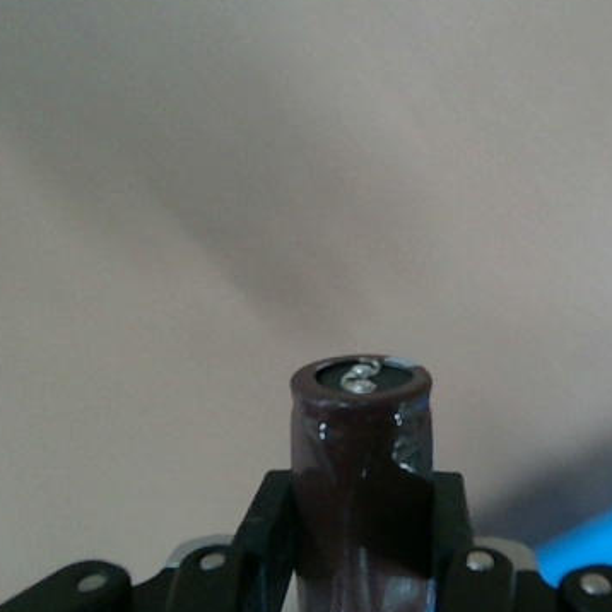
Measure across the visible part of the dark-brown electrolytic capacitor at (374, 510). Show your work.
True span ≈ 2.7 cm
Edges: (300, 510), (429, 510)
Apparent span = 429 − 300 = 129 px
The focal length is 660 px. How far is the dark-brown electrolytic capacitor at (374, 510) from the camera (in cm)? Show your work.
Depth = focal length × true span ÷ apparent span = 660 × 2.7 ÷ 129 = 13.8 cm
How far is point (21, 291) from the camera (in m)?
0.28
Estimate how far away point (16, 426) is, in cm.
30.1
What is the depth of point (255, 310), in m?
0.27
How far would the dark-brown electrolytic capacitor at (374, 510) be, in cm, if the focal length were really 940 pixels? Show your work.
Depth = focal length × true span ÷ apparent span = 940 × 2.7 ÷ 129 = 19.7 cm
